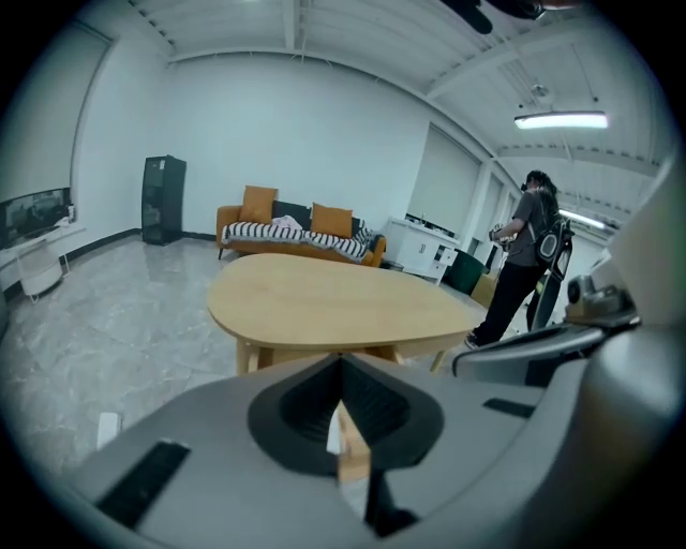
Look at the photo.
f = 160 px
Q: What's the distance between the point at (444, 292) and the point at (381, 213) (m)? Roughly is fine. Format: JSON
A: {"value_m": 1.7}
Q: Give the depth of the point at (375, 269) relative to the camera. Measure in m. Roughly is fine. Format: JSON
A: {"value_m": 0.8}
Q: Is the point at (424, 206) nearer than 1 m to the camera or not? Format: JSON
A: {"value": false}
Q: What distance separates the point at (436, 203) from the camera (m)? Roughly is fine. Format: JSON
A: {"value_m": 2.5}
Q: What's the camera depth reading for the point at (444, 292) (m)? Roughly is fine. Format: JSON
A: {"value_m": 0.8}
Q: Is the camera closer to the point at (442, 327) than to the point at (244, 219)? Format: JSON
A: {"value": true}
